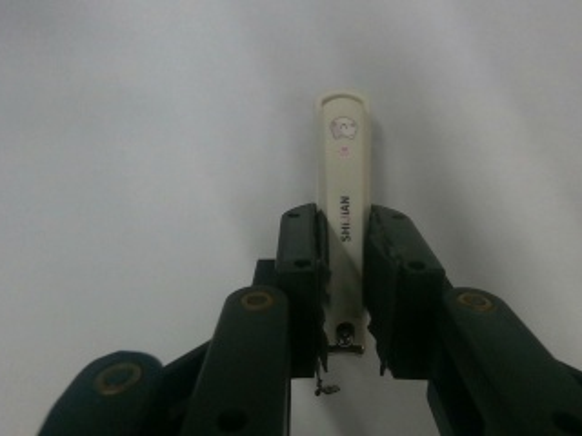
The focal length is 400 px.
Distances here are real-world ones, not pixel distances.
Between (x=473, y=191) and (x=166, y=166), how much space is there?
0.333ft

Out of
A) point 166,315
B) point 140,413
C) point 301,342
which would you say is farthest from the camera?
point 166,315

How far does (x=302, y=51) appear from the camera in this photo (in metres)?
0.132

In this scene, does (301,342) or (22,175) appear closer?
(301,342)

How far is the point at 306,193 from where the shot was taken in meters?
0.129

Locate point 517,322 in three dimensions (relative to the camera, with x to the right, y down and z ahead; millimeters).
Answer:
(38, 18, 65)

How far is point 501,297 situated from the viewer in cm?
12.7

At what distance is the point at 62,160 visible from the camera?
0.130 meters

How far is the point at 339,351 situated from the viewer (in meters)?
0.092

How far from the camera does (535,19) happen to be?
0.437ft

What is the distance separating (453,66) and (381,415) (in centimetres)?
11.8

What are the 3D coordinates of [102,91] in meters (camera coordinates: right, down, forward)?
(-0.062, -0.042, 0.132)

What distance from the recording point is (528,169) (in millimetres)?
129

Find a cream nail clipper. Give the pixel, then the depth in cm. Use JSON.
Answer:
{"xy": [342, 155], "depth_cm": 8.9}

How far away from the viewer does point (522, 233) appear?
0.420 ft

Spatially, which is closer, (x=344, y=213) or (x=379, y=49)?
(x=344, y=213)

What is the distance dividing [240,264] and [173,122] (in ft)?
0.169
